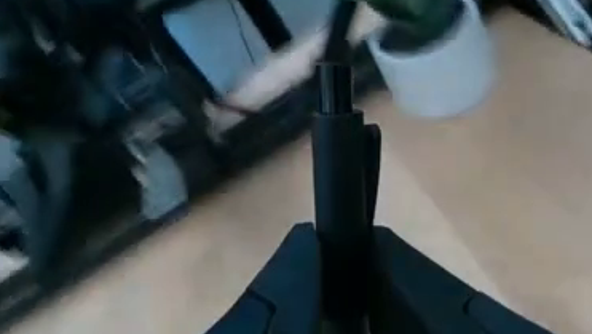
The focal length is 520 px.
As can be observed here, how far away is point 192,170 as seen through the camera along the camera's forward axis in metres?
0.55

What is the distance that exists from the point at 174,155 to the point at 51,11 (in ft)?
0.78

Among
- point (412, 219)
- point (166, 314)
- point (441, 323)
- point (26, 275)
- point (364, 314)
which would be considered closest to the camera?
point (441, 323)

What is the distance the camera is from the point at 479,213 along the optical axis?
1.265 feet

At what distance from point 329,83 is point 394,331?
0.149ft

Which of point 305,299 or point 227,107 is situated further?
point 227,107

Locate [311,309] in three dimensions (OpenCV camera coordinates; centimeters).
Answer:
(0.2, 1.9, 7.0)

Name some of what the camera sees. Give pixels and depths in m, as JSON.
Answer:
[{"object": "black pen", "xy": [337, 133], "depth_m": 0.095}]

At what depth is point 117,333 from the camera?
49.7cm

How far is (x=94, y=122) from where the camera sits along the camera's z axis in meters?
0.31

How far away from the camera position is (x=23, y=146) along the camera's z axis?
298 mm

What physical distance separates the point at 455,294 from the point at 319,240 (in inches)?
1.19

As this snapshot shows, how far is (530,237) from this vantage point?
35.4cm

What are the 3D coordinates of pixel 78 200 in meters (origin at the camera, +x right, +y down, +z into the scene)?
(-0.123, 0.019, 0.291)

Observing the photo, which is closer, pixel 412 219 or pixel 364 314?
pixel 364 314

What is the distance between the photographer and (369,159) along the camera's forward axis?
0.328ft

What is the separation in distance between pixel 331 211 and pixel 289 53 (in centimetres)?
57.0

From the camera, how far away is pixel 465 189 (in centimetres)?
40.5
